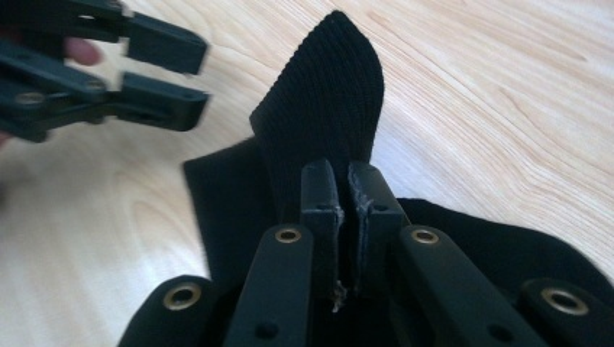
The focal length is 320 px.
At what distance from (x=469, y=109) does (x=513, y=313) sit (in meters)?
0.181

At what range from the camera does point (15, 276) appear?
0.184m

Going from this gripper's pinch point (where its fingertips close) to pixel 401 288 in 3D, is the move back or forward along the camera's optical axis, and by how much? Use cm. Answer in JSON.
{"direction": "back", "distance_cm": 4.2}

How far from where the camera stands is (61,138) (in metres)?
0.226

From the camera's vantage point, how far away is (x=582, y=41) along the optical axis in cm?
21.8

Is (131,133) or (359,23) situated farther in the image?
(359,23)

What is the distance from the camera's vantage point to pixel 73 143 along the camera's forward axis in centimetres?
22.3

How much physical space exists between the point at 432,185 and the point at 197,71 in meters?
0.153

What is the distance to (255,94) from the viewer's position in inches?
8.93

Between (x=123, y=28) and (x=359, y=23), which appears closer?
(x=123, y=28)

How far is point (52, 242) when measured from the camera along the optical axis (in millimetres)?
191

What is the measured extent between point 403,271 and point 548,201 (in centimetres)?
15.4

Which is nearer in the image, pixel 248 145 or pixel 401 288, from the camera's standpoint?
pixel 401 288

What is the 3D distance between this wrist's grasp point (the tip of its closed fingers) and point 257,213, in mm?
82

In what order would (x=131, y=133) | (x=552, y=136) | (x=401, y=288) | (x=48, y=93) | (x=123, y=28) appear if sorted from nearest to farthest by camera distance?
(x=401, y=288), (x=48, y=93), (x=123, y=28), (x=552, y=136), (x=131, y=133)

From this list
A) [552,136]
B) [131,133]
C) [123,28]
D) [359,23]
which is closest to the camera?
[123,28]

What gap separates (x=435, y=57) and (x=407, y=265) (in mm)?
201

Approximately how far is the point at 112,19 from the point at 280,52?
0.115 m

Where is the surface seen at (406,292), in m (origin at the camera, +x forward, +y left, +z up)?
(0.068, -0.022, -0.026)

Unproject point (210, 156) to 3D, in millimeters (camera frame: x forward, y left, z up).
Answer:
(205, 62, 11)

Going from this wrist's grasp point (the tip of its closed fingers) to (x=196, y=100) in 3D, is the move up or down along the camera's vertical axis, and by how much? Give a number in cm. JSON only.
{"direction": "up", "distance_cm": 4.3}

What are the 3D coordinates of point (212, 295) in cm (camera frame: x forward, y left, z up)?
(5.9, 1.8, -2.3)

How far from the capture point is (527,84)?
20.7 centimetres

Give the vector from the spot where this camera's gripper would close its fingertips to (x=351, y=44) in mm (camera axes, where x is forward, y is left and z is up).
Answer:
(0, -7, 55)

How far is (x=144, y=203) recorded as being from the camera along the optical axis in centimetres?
19.7

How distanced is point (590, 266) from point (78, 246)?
10.81 inches

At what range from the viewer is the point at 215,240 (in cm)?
18.0
